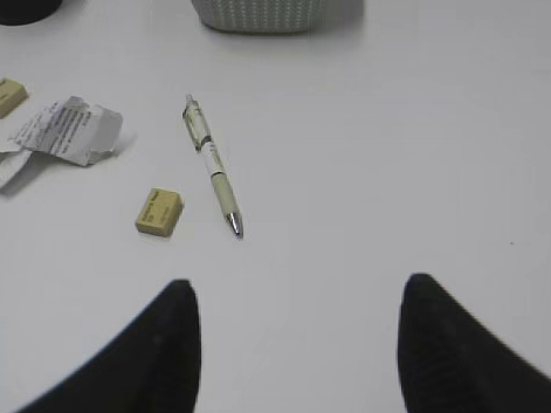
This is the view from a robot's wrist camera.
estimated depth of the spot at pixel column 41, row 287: 382 mm.
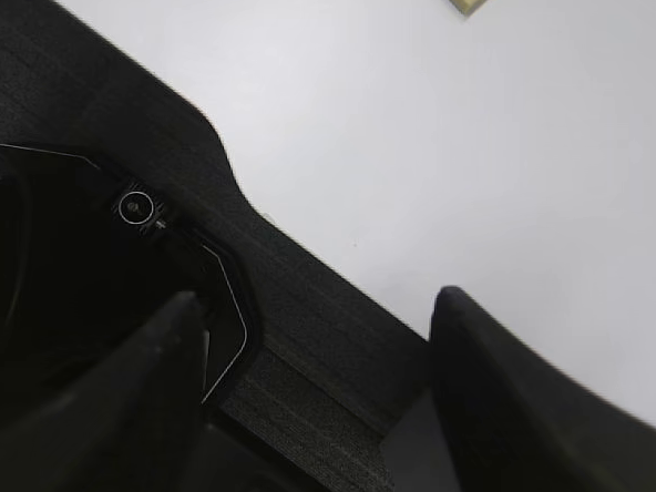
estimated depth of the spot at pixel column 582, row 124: 283 mm.
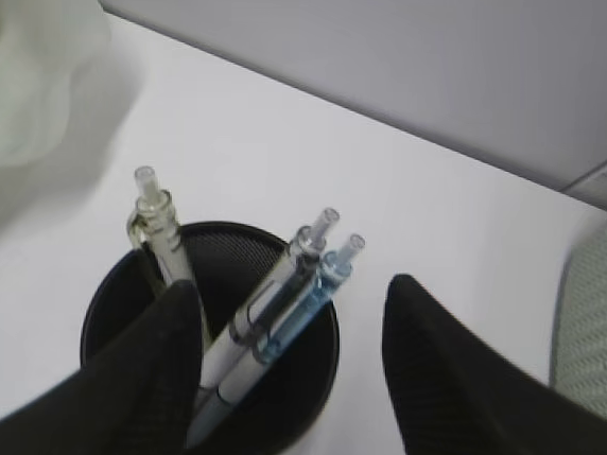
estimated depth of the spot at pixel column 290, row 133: 316 mm.
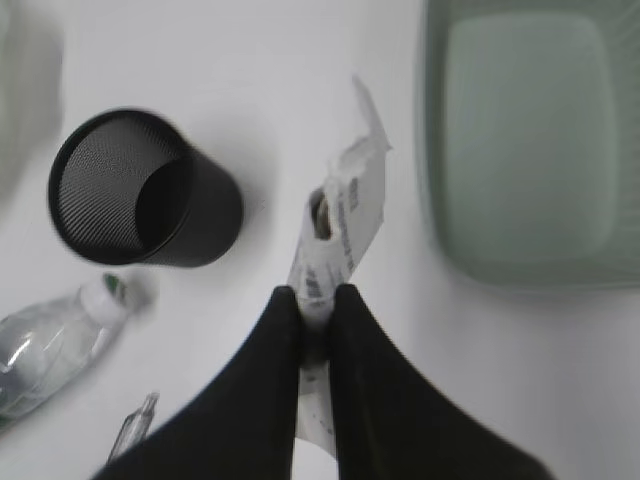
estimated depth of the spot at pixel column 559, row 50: 337 mm.
